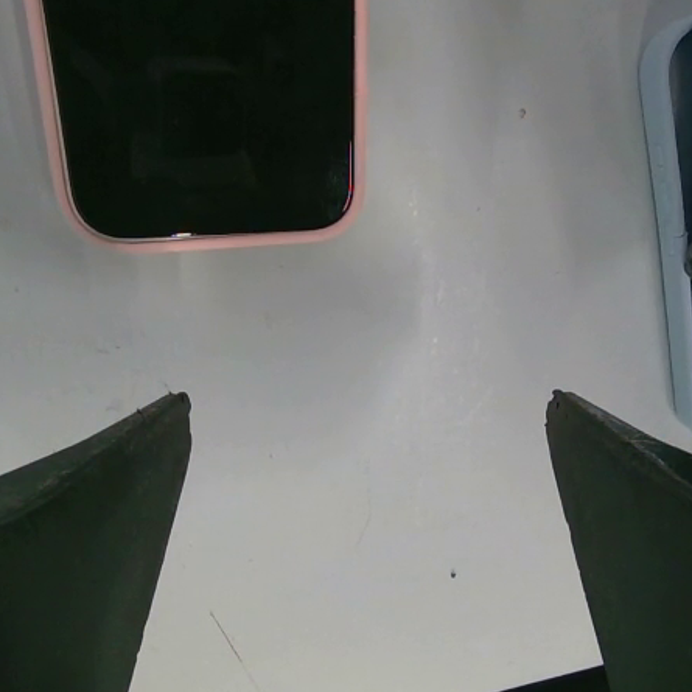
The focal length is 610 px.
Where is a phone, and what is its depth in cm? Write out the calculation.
Location: (202, 84)
Edge pixels: (42, 105), (363, 105)
Apparent size = 363 − 42 = 321 px
Physical size ≈ 7.4 cm
Depth = focal length × physical size ÷ apparent size = 610 × 7.4 ÷ 321 = 14.1 cm
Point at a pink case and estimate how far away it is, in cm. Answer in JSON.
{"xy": [50, 146], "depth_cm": 13.9}
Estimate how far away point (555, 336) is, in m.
0.207
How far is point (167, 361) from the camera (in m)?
0.172
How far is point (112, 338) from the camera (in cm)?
16.6
